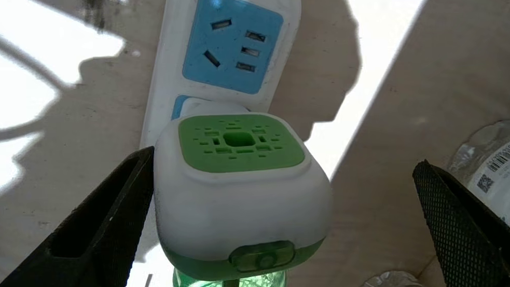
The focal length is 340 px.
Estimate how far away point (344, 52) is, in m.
0.181
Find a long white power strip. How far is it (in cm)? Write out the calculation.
Pixel: (170, 82)
Endpoints: (156, 56), (279, 79)
Apparent size = √((279 - 156)² + (79 - 56)²) = 125 px
Real size ≈ 5.9 cm
Depth = focal length × real size / apparent size = 340 × 5.9 / 125 = 16.0 cm
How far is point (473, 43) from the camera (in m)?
0.199
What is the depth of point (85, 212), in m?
0.088
